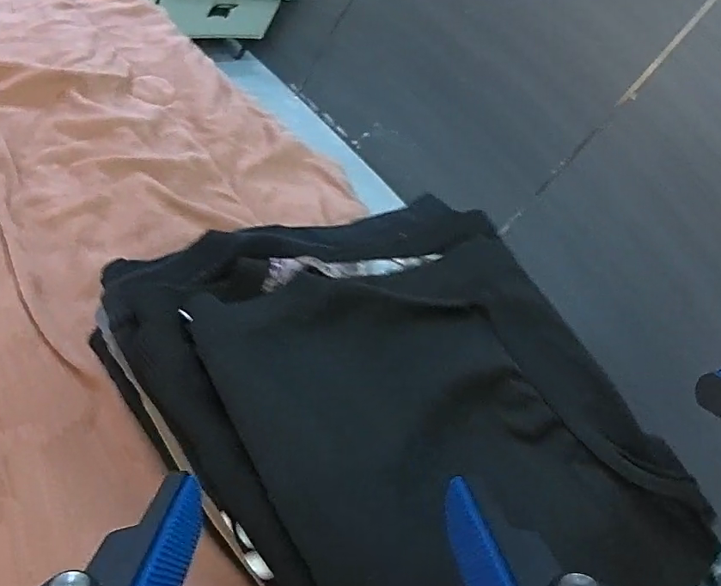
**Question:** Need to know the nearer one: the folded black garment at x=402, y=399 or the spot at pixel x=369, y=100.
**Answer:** The folded black garment at x=402, y=399

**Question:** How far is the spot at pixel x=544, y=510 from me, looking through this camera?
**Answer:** 0.267 metres

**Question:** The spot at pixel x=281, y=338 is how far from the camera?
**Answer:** 0.253 metres

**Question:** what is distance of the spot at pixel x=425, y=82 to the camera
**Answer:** 1.244 metres

